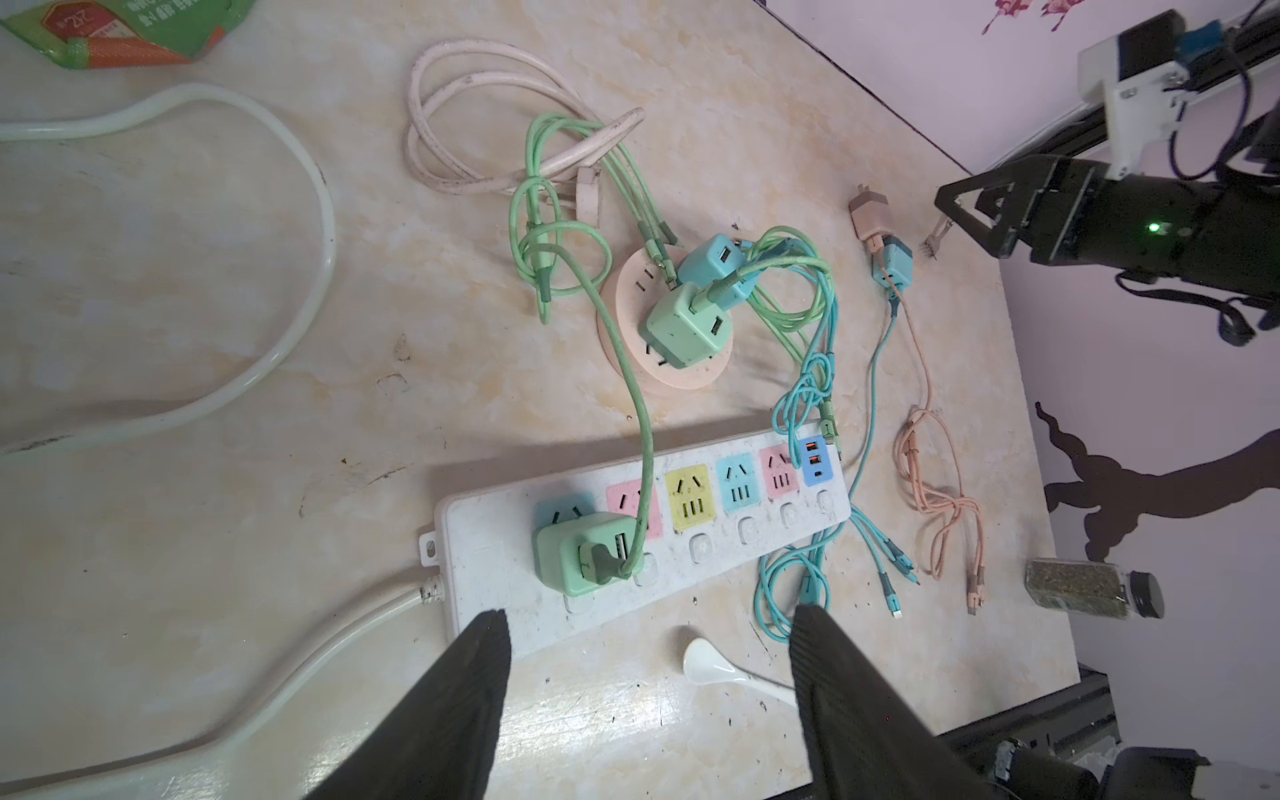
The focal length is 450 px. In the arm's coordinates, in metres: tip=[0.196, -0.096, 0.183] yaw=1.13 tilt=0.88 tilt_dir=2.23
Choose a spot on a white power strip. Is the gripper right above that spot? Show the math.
White power strip: pixel (484, 541)
Spot straight below the gripper: (494, 575)
Offset right in the picture ≈ -0.006 m
Offset up in the picture ≈ 0.015 m
Picture right, in the arm's axes = (cos(yaw), sin(yaw)) = (cos(1.13), sin(1.13)) = (0.427, 0.904)
Picture up, in the arm's axes = (-sin(yaw), cos(yaw)) = (-0.904, 0.427)
Move = offset right · picture right + offset up · picture up = -0.006 · (0.427, 0.904) + 0.015 · (-0.904, 0.427) = (-0.016, 0.001) m
Target = tip + move = (0.196, -0.096) + (-0.016, 0.001) = (0.180, -0.095) m
Distance to move = √((-0.016)² + 0.001²) = 0.016 m
Lined up (within 0.02 m)? 0.016 < 0.02, so yes
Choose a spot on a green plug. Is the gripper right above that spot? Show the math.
Green plug: pixel (574, 554)
Spot straight below the gripper: (494, 575)
Offset right in the picture ≈ 0.024 m
Offset up in the picture ≈ 0.010 m
Picture right, in the arm's axes = (cos(yaw), sin(yaw)) = (cos(1.13), sin(1.13)) = (0.427, 0.904)
Picture up, in the arm's axes = (-sin(yaw), cos(yaw)) = (-0.904, 0.427)
Move = offset right · picture right + offset up · picture up = 0.024 · (0.427, 0.904) + 0.010 · (-0.904, 0.427) = (0.001, 0.026) m
Target = tip + move = (0.196, -0.096) + (0.001, 0.026) = (0.197, -0.070) m
Distance to move = √(0.001² + 0.026²) = 0.026 m
Lined up (within 0.02 m)? 0.026 ≥ 0.02, so no
